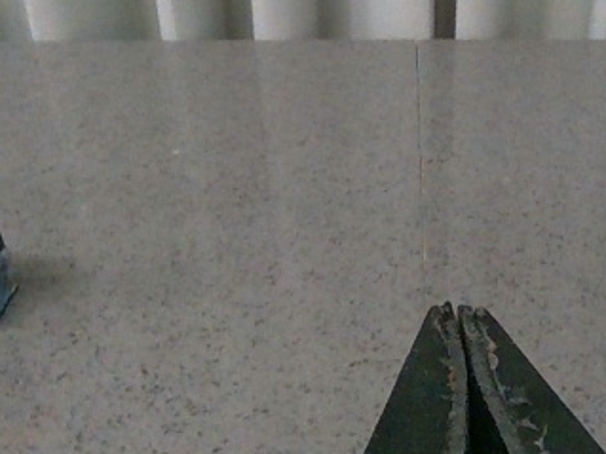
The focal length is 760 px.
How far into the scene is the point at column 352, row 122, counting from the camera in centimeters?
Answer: 51.5 cm.
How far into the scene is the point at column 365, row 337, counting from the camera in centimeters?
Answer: 34.2 cm.
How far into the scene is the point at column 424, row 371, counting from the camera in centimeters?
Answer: 8.3 cm.
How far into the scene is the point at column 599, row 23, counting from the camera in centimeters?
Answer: 64.1 cm.
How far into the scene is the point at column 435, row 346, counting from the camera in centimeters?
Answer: 8.7 cm.
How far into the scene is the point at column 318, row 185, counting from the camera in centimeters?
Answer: 45.1 cm.
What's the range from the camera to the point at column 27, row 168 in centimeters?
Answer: 48.4 cm.
